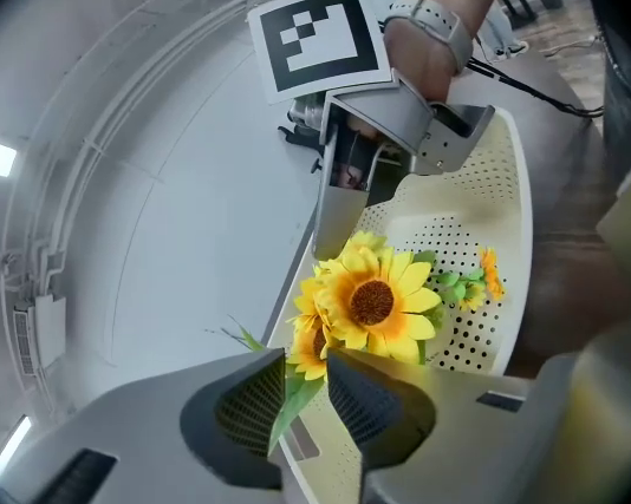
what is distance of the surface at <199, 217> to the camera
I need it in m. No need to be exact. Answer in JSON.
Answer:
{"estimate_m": 1.7}
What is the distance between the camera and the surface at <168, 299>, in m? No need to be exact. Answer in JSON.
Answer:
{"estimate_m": 1.6}
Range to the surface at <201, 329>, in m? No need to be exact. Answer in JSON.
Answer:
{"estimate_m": 1.8}
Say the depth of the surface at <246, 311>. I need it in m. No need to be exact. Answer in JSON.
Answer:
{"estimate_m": 2.0}
